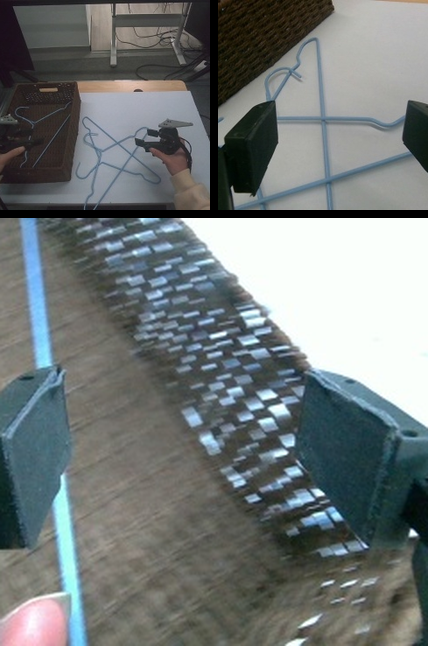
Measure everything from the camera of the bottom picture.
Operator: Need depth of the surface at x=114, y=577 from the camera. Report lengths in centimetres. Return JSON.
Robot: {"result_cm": 21.4}
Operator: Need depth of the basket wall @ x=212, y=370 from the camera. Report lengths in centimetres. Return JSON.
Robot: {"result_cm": 23.0}
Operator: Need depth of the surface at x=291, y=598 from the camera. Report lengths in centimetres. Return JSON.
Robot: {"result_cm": 21.7}
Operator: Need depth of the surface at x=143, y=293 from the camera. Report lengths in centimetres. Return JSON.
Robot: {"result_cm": 24.7}
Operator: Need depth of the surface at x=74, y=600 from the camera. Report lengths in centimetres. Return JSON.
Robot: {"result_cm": 20.1}
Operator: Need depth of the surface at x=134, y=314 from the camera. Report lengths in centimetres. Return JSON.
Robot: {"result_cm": 26.7}
